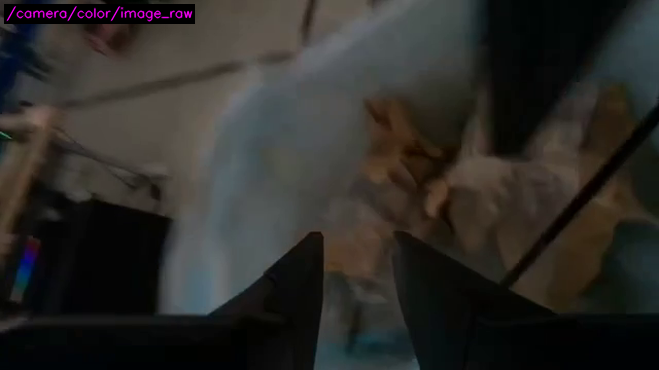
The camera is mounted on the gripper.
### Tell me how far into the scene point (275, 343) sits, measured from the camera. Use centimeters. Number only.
5

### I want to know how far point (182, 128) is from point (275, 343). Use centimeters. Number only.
265

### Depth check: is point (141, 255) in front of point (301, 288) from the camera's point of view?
nope

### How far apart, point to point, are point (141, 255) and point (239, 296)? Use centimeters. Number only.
201

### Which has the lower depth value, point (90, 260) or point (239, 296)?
point (239, 296)

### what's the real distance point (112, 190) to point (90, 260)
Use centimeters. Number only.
95

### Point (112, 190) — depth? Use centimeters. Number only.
235

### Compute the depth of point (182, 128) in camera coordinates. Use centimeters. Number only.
242

